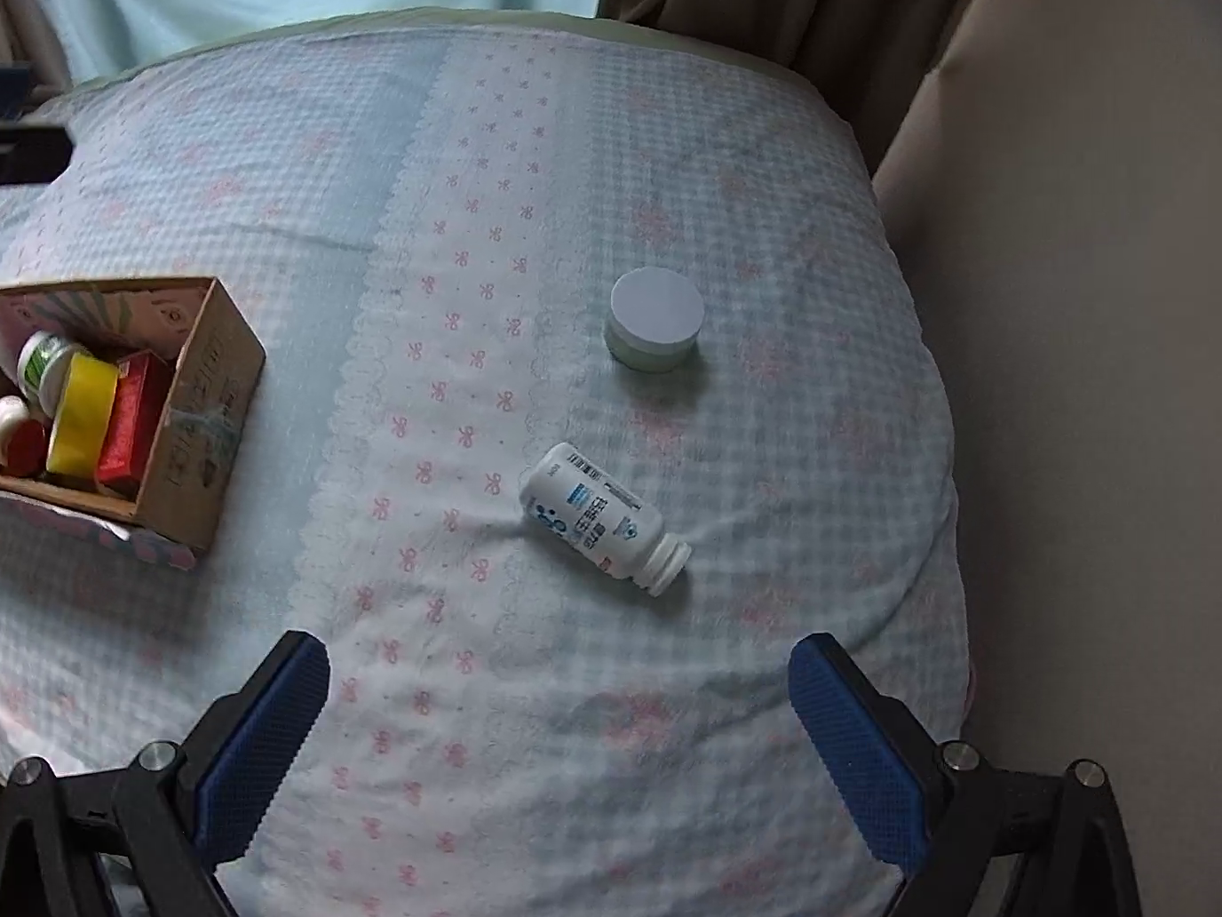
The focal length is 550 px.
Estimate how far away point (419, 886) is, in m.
0.268
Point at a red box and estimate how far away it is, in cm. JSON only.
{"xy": [132, 421], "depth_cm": 30.9}
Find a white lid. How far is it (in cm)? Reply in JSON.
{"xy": [655, 318], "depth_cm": 36.2}
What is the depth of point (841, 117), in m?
0.623
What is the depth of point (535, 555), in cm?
35.0
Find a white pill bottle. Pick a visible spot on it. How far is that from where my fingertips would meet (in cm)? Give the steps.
Where the fingertips would meet: at (559, 634), depth ≈ 12.9 cm
White pill bottle: at (599, 518), depth ≈ 31.6 cm
Ahead = object depth − fingertip depth = 31.6 − 12.9 = 18.7 cm
Right of the fingertips ≈ 2.5 cm
Down from the fingertips ≈ -1.7 cm
Distance = √(ahead² + right² + down²) = √(18.7² + 2.5² + (-1.7)²) = 18.9 cm
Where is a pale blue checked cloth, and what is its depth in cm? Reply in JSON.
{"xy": [464, 230], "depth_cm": 42.0}
